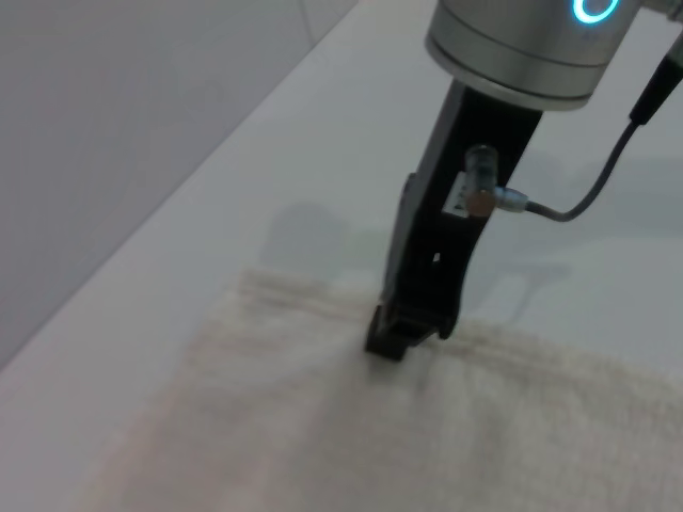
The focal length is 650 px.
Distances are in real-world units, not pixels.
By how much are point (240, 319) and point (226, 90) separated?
0.20 meters

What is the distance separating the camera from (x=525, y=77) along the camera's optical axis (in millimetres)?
182

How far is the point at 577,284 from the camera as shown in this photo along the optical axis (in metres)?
0.33

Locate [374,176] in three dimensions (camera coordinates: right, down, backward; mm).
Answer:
(26, -54, -428)

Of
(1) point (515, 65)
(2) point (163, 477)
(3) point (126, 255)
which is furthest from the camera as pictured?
(3) point (126, 255)

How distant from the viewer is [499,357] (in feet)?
1.00

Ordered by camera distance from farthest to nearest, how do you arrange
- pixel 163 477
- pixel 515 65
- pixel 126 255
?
pixel 126 255
pixel 163 477
pixel 515 65

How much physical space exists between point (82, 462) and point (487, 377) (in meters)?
0.20

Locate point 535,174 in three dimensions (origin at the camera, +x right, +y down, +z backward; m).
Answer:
(0.120, -0.051, -0.391)

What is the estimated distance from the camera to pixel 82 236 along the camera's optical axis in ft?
1.33

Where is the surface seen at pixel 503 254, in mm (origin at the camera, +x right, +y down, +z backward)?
(91, -2, -351)

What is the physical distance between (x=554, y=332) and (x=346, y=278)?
4.54 inches

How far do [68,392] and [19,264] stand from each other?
0.258 feet

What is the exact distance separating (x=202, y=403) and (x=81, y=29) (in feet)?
0.71

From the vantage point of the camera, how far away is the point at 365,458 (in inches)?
11.23

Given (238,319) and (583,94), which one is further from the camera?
(238,319)

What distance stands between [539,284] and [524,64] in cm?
17.3

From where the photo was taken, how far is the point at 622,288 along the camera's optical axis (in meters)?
0.32

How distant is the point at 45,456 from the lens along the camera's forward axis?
1.081ft

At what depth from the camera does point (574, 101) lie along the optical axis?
0.19m

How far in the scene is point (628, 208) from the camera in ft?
1.16

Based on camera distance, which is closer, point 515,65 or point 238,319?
point 515,65

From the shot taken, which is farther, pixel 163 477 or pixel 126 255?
pixel 126 255
